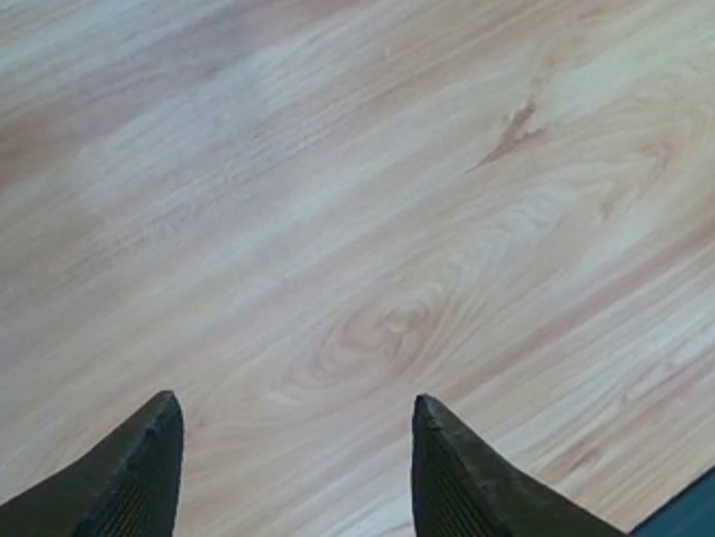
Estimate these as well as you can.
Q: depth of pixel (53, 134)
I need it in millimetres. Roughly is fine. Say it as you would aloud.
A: One hundred eighty-six millimetres
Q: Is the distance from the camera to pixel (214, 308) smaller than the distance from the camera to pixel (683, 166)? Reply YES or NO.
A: YES
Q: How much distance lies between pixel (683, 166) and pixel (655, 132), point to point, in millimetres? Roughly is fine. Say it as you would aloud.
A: Twenty-two millimetres
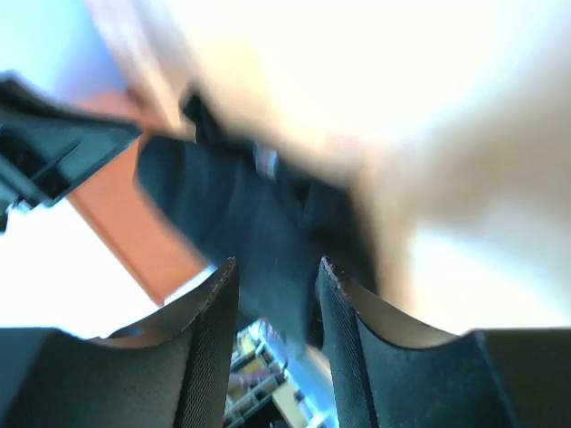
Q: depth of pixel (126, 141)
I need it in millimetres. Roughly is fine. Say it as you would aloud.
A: Two hundred sixty-eight millimetres
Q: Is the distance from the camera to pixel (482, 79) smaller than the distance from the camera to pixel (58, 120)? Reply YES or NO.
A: YES
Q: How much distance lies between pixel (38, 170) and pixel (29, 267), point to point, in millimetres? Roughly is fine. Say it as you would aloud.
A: Four hundred seventy-four millimetres
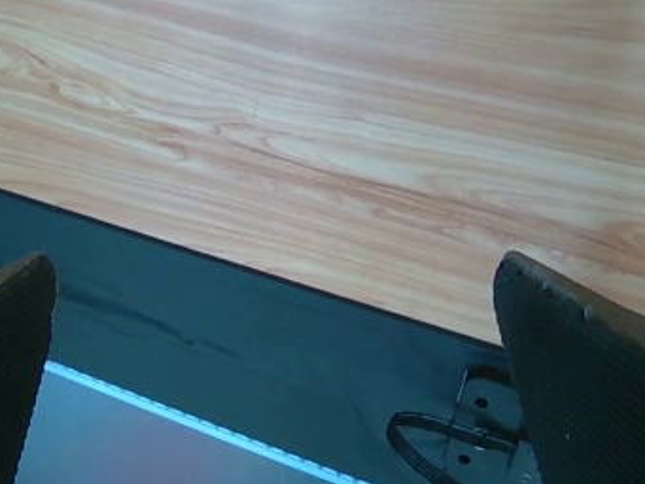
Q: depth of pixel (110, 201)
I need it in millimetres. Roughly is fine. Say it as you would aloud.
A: Three hundred eighty-nine millimetres
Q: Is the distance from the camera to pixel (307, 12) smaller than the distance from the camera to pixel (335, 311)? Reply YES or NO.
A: YES
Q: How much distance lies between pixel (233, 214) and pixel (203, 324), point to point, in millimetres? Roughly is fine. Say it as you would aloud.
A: Seventy-six millimetres
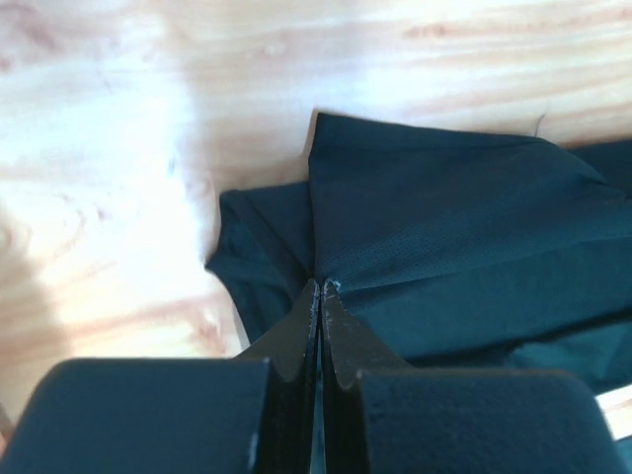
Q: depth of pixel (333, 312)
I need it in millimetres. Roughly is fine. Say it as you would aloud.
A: One hundred ten millimetres
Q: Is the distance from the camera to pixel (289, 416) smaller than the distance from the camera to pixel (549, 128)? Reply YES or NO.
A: YES
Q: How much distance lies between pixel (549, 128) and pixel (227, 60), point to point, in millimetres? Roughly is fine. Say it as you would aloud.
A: One hundred ninety-eight millimetres
